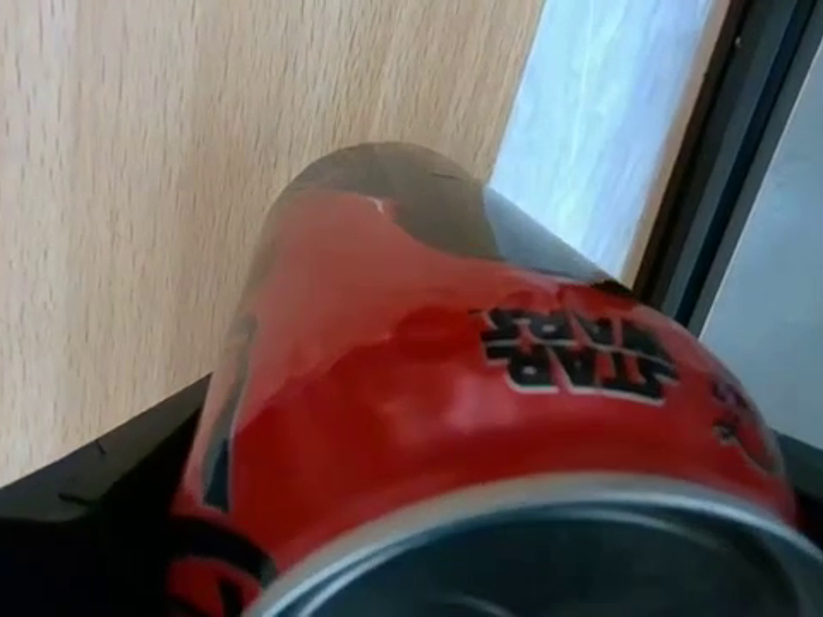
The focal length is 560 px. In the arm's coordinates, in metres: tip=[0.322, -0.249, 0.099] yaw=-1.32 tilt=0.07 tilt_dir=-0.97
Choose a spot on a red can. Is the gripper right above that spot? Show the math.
Red can: pixel (477, 412)
Going straight down, the gripper lands at: (381, 316)
Offset right in the image ~ -0.003 m
Offset up in the image ~ 0.028 m (as if seen from straight overhead; perspective puts the point's pixel below the landing spot)
Image right, in the arm's axes = (cos(yaw), sin(yaw)) = (cos(-1.32), sin(-1.32)) = (0.248, -0.969)
Image up, in the arm's axes = (-sin(yaw), cos(yaw)) = (0.969, 0.248)
Move = offset right * image right + offset up * image up = -0.003 * (0.248, -0.969) + 0.028 * (0.969, 0.248) = (0.026, 0.010) m
Target = tip + move = (0.322, -0.249) + (0.026, 0.010) = (0.348, -0.239) m
Length of the move = sqrt(0.026**2 + 0.010**2) = 0.028 m
Lined up (within 0.02 m)? 0.028 >= 0.02, so no
